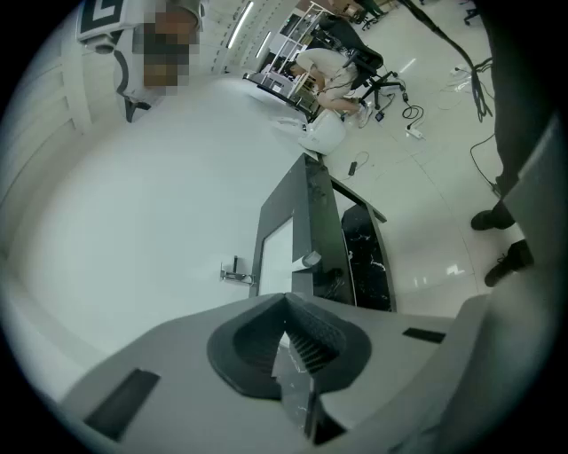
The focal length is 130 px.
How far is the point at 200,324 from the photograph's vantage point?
52mm

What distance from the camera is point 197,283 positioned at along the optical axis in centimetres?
64.2

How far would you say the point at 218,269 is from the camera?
0.733 metres

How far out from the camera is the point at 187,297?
0.582 metres

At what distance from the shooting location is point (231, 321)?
6.0 cm

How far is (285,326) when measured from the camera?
99 millimetres

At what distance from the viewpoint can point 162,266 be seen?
0.572 meters

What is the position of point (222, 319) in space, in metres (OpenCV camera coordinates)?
(-0.034, 0.050, 0.060)

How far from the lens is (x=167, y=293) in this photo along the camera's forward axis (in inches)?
20.96

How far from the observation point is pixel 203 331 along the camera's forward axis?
0.047 m
